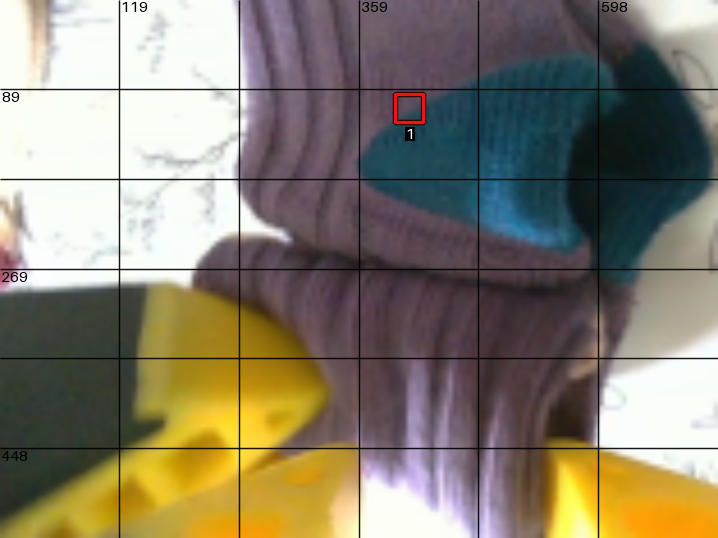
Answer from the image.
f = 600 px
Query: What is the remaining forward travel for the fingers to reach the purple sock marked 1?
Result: About 4 cm along the axis.
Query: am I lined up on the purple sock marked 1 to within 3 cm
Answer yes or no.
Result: No.
